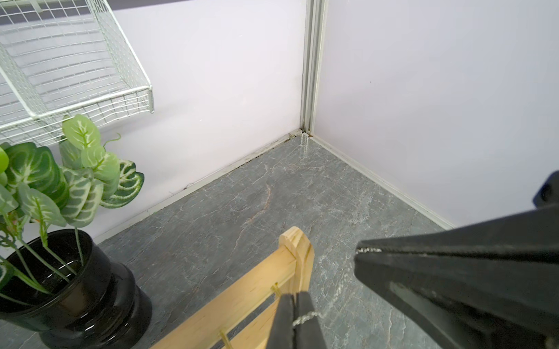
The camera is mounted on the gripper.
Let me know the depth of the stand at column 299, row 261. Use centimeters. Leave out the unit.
15.9
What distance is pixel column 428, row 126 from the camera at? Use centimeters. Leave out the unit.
49.1
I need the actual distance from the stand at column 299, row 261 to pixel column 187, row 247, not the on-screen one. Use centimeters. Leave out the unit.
38.1
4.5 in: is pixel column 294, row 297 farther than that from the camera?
No.
